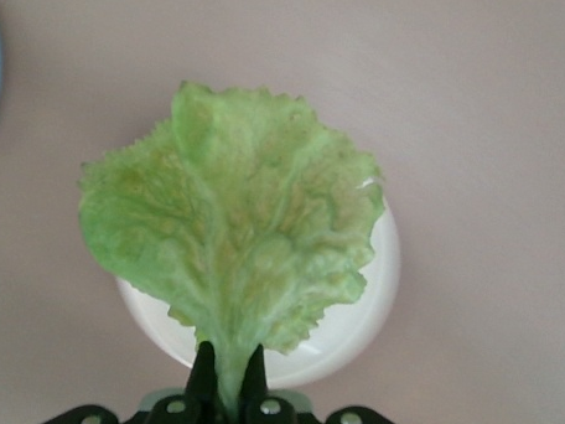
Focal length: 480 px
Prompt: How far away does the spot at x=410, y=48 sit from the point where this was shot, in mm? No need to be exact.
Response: 339 millimetres

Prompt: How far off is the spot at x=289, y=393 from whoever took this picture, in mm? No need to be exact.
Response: 383 millimetres

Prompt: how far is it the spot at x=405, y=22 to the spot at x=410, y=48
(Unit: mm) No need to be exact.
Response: 18 millimetres

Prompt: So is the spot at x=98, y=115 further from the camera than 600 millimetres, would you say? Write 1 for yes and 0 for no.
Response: 0

